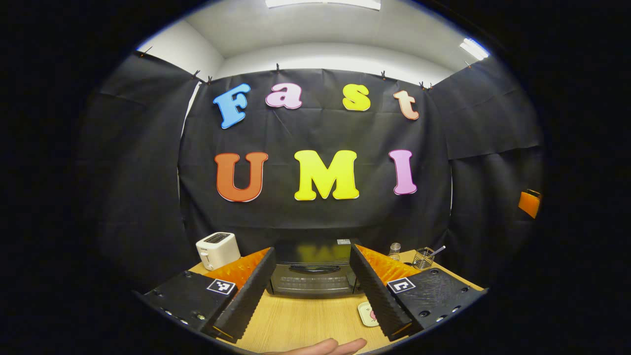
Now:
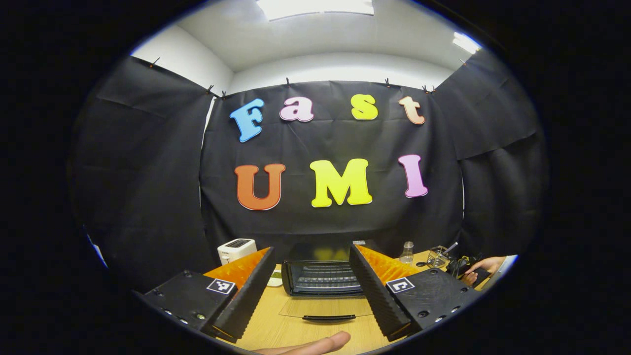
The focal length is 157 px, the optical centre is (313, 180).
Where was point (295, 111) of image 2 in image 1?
[282, 98]
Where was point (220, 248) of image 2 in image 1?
[198, 244]
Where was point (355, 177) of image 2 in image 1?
[342, 169]
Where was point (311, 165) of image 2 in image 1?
[296, 155]
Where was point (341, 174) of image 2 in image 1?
[327, 166]
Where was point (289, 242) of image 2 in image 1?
[270, 237]
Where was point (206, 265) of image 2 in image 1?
[188, 262]
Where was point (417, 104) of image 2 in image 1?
[412, 99]
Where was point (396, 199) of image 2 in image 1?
[384, 195]
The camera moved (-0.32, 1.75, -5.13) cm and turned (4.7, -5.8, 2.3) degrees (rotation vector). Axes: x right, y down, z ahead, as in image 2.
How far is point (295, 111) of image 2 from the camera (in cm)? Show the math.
Same point in image 1: (282, 98)
Lens distortion: too large to triangulate
Depth by eye ≈ 91.3 cm
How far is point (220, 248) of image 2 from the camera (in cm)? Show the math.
Same point in image 1: (198, 244)
Lens distortion: too large to triangulate
Depth by eye ≈ 51.1 cm
